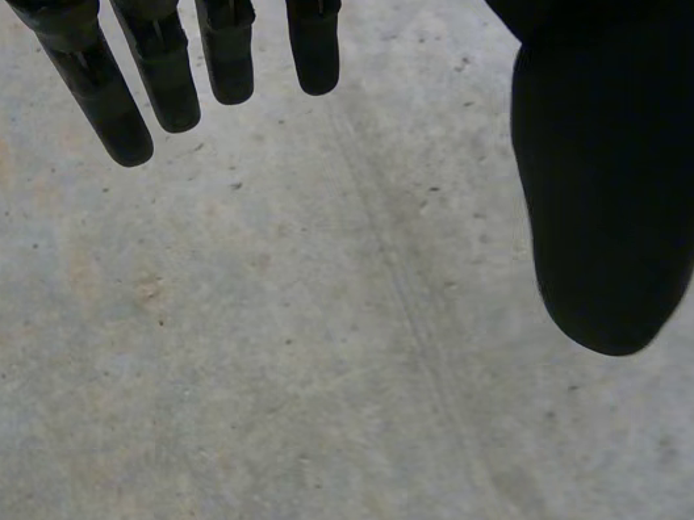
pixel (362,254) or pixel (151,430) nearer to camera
Pixel (151,430)
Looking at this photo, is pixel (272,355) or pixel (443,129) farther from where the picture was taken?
Pixel (443,129)
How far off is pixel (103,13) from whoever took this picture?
Around 55.6 cm
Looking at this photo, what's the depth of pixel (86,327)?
Around 46.8 cm
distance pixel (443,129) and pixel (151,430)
Around 45.2 cm
